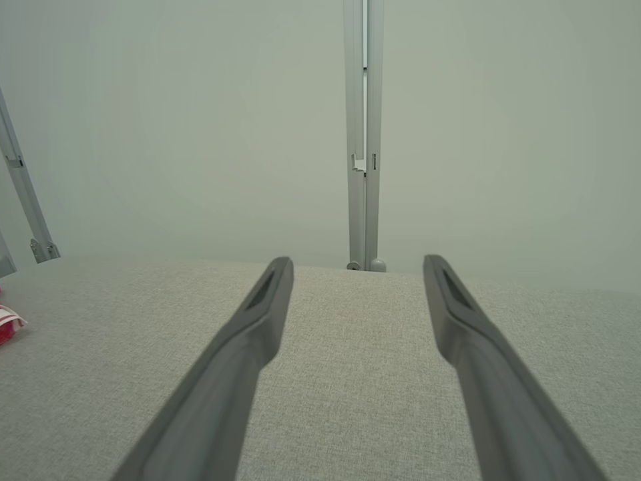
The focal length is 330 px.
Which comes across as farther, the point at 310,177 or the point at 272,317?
the point at 310,177

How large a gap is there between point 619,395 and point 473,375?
1.036ft

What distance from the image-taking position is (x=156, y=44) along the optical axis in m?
0.762

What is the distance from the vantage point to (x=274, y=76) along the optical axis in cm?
71.7

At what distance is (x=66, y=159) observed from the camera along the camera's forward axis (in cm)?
95.3

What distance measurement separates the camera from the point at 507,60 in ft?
1.942

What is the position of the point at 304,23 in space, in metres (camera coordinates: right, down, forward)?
(-0.031, -0.438, 0.663)

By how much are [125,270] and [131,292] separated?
95 mm

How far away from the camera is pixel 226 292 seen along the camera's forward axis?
0.457 metres

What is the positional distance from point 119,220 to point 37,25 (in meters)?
0.517

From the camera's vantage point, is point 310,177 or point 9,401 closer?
point 9,401

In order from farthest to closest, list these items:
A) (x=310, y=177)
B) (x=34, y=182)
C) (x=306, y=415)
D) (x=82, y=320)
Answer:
(x=34, y=182) → (x=310, y=177) → (x=82, y=320) → (x=306, y=415)

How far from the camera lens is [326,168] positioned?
762 mm

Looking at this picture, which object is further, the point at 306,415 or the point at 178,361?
the point at 178,361

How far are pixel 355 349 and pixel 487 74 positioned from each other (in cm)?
59.1

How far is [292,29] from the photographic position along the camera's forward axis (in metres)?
0.673

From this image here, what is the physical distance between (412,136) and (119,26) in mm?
716

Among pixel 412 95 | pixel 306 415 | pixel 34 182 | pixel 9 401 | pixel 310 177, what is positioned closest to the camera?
pixel 306 415

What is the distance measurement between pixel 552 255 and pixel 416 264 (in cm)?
30.2

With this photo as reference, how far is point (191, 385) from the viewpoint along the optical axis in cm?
6.9

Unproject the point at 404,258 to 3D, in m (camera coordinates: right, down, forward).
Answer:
(0.210, 0.047, 0.805)

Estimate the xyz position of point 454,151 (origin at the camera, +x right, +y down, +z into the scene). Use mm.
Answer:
(286, -189, 679)

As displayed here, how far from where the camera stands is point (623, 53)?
1.742ft
